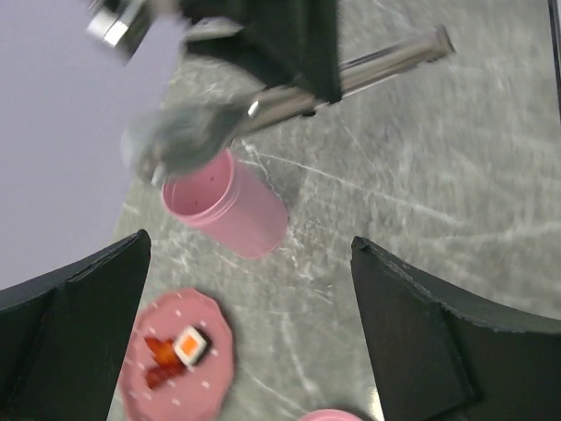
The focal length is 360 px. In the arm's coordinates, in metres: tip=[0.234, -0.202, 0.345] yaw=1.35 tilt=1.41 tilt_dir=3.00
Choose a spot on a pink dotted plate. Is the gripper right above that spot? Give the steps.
Pink dotted plate: pixel (192, 397)
Spot straight below the gripper: (387, 347)
Gap right in the picture ≈ -0.258 m
Gap up in the picture ≈ -0.051 m
Picture right, in the arm's axes = (cos(yaw), sin(yaw)) = (cos(1.35), sin(1.35)) = (0.219, 0.976)
Picture up, in the arm's axes = (-sin(yaw), cos(yaw)) = (-0.976, 0.219)
Move = gap right × picture right + gap up × picture up = -0.258 × (0.219, 0.976) + (-0.051) × (-0.976, 0.219) = (-0.007, -0.263) m
New position = tip + move = (0.234, -0.202) + (-0.007, -0.263) = (0.227, -0.465) m
Length of the move = √((-0.007)² + (-0.263)²) = 0.263 m
Lined up (within 0.02 m)? 0.263 ≥ 0.02, so no
